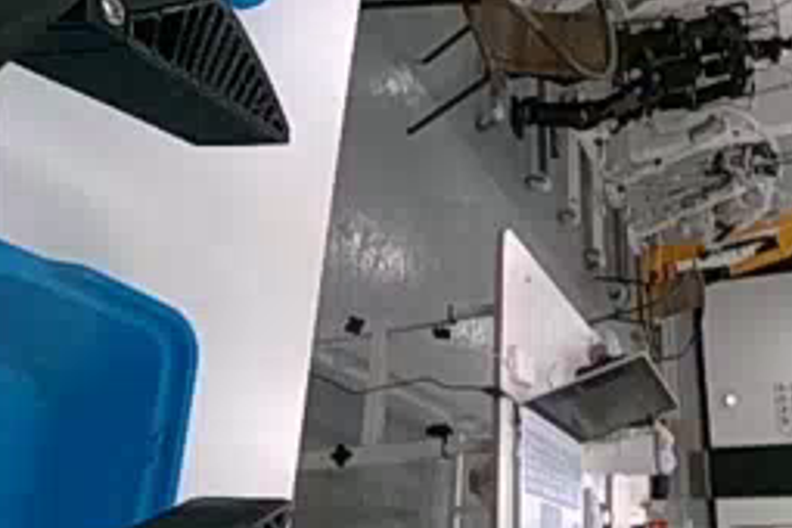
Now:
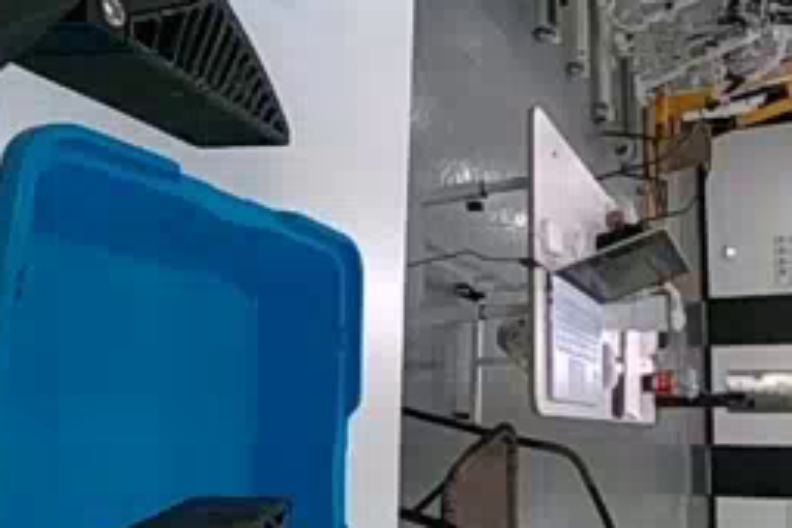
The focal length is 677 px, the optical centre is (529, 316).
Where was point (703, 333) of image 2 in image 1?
[706, 485]
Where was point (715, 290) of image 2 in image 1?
[717, 439]
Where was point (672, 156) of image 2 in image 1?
[665, 301]
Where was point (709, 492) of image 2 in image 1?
out of view
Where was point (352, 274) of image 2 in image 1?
[178, 360]
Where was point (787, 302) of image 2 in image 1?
[790, 452]
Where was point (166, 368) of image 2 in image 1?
out of view
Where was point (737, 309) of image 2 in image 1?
[740, 459]
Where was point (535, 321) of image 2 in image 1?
[500, 458]
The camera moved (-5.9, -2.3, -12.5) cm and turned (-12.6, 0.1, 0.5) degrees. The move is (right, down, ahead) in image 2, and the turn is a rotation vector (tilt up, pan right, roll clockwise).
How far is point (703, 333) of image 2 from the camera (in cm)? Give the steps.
Match in image 1: (706, 485)
Lens distortion: small
Without the rotation = (706, 485) rotated by (12.6, -0.1, -0.5) degrees = (700, 331)
Shift in x = 700 − 703 = -3 px, too small to triangulate
Depth ≈ 918.6 cm
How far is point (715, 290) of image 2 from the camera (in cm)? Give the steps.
Match in image 1: (717, 439)
Lens distortion: small
Without the rotation = (717, 439) rotated by (12.6, -0.1, -0.5) degrees = (713, 287)
Shift in y = 287 − 290 = -3 px, too small to triangulate
Depth ≈ 909.9 cm
